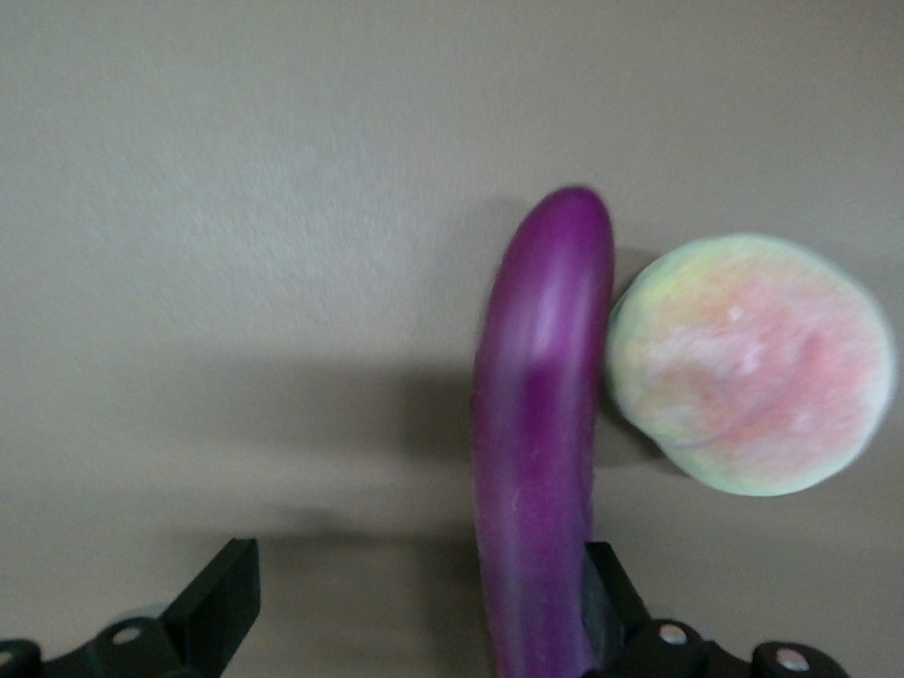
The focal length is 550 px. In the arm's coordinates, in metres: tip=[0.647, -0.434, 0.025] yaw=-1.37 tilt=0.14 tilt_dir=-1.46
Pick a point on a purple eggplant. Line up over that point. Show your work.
Purple eggplant: at (536, 424)
Where the gripper would land: (414, 508)
Error right in the image ≈ 0.035 m
Error up in the image ≈ 0.038 m
Image right, in the arm's axes = (cos(yaw), sin(yaw)) = (cos(-1.37), sin(-1.37)) = (0.199, -0.980)
Image up, in the arm's axes = (-sin(yaw), cos(yaw)) = (0.980, 0.199)
Move = error right · image right + error up · image up = 0.035 · (0.199, -0.980) + 0.038 · (0.980, 0.199) = (0.044, -0.027) m
New position = tip + move = (0.647, -0.434) + (0.044, -0.027) = (0.691, -0.461) m
Distance to move = √(0.044² + (-0.027)²) = 0.052 m
Lined up already (within 0.02 m)? 0.052 ≥ 0.02, so no
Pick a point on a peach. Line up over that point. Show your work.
Peach: at (747, 365)
Where the gripper would land: (414, 508)
Error right in the image ≈ 0.085 m
Error up in the image ≈ 0.057 m
Image right, in the arm's axes = (cos(yaw), sin(yaw)) = (cos(-1.37), sin(-1.37)) = (0.199, -0.980)
Image up, in the arm's axes = (-sin(yaw), cos(yaw)) = (0.980, 0.199)
Move = error right · image right + error up · image up = 0.085 · (0.199, -0.980) + 0.057 · (0.980, 0.199) = (0.073, -0.072) m
New position = tip + move = (0.647, -0.434) + (0.073, -0.072) = (0.720, -0.506) m
Distance to move = √(0.073² + (-0.072)²) = 0.103 m
Lined up already (within 0.02 m)? 0.103 ≥ 0.02, so no
